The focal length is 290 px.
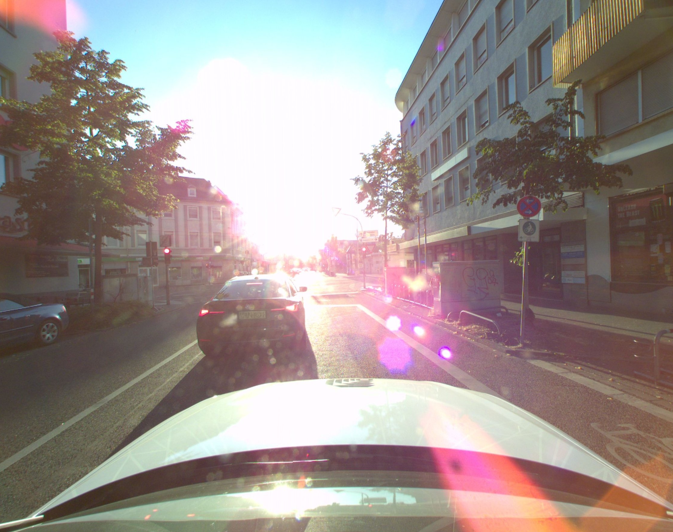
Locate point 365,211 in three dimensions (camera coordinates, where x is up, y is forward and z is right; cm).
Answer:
(295, 1617, 163)

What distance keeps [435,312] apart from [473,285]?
4.65 feet

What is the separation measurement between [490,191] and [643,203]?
4601 mm

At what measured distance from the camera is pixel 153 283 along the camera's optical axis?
12.7 m

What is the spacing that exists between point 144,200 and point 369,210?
10296 mm

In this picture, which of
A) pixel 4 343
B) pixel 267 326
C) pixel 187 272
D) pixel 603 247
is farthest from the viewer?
pixel 187 272

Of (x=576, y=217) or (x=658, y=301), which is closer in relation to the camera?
(x=658, y=301)

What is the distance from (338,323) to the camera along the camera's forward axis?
8300 mm

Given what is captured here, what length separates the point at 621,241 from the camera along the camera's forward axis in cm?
808

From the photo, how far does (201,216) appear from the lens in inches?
1582

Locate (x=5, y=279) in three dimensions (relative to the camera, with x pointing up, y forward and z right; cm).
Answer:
(-48, 1099, -1201)

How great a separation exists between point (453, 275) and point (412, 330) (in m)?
2.64

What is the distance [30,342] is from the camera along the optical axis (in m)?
6.85

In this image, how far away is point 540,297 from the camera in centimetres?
1106

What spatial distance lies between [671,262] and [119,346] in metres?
13.2

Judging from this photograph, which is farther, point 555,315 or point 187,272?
point 187,272

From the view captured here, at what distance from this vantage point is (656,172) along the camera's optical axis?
23.7 feet

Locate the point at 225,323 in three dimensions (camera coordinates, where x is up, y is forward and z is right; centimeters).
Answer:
(-90, 470, -176)

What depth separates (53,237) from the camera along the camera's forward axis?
9990mm

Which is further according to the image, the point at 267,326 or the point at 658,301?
the point at 658,301

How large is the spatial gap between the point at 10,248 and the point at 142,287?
4.11 metres

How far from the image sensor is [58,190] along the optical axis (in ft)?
31.2

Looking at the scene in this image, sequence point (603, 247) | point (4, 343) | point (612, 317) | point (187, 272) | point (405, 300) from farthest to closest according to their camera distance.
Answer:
1. point (187, 272)
2. point (405, 300)
3. point (603, 247)
4. point (612, 317)
5. point (4, 343)
